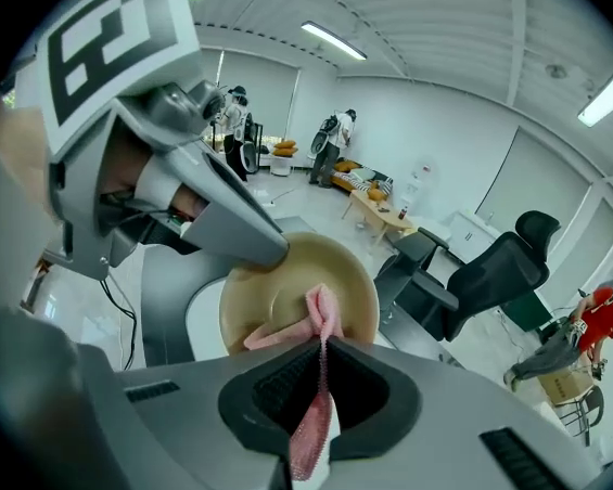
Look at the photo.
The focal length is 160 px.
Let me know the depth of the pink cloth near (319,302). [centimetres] Around 10 cm
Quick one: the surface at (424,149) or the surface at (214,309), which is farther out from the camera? The surface at (424,149)
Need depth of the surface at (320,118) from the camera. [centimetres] Around 351 cm
